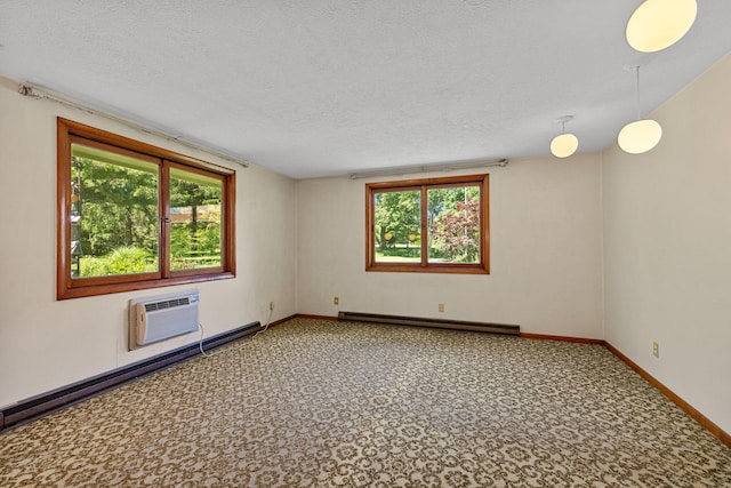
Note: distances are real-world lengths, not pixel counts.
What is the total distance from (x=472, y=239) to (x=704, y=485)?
10.6 feet

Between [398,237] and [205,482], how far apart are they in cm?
383

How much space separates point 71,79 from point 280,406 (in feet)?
9.07

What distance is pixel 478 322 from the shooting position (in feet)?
14.3

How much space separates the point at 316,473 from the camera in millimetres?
1680

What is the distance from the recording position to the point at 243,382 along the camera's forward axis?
2822 mm

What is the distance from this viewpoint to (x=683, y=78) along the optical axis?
214cm

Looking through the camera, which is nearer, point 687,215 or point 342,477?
point 342,477

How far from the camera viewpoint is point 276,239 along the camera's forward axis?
4.93 meters

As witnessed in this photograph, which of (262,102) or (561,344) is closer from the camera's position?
(262,102)

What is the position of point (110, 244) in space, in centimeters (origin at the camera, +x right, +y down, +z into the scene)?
(-236, 0, 287)

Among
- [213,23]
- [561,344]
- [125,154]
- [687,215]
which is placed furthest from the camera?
[561,344]

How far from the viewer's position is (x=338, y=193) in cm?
511

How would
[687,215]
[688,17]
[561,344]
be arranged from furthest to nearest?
1. [561,344]
2. [687,215]
3. [688,17]

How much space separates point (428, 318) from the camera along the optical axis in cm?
461

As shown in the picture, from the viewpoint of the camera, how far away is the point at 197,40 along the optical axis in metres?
1.73

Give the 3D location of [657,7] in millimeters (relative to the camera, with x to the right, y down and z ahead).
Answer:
(1102, -893, 1174)

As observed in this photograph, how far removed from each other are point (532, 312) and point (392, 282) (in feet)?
6.43

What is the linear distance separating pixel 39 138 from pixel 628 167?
16.8 ft

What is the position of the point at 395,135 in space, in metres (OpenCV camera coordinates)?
(0.32, -1.14, 3.26)

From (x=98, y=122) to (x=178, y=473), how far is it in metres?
2.79

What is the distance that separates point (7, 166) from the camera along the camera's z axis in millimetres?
2143
